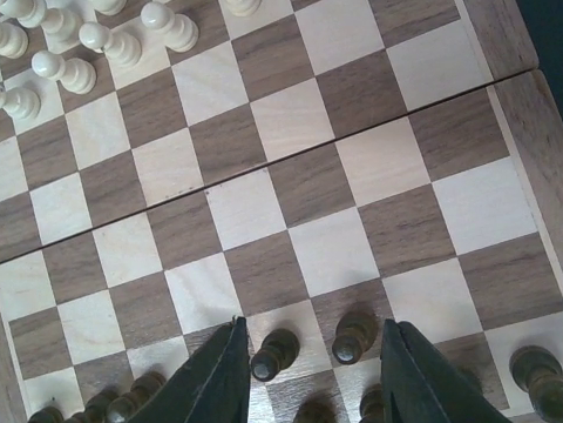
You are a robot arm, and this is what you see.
Measured point to point, the spot at pixel (549, 80) and the board at (319, 174) are 10.5cm apart.
Comparing how far the board at (319, 174) and the spot at pixel (198, 381) are from the camera, the nearer is the spot at pixel (198, 381).
The spot at pixel (549, 80) sits 18.5cm from the camera.
From the lens, the spot at pixel (468, 334) is about 17.4cm away.
The distance from the camera to the spot at pixel (265, 73) is 19.5cm.
Seen from the camera, the spot at pixel (86, 363) lies at a depth of 22.4cm.
